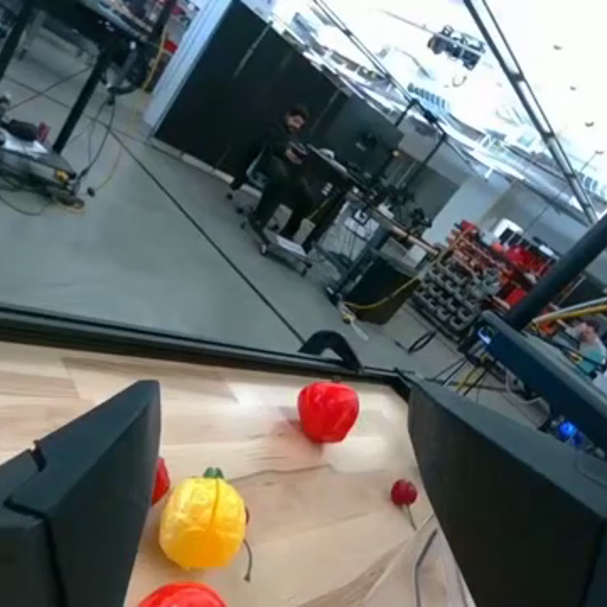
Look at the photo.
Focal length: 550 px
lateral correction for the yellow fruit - left
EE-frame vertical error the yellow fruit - 140 millimeters down
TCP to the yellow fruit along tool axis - 131 millimeters
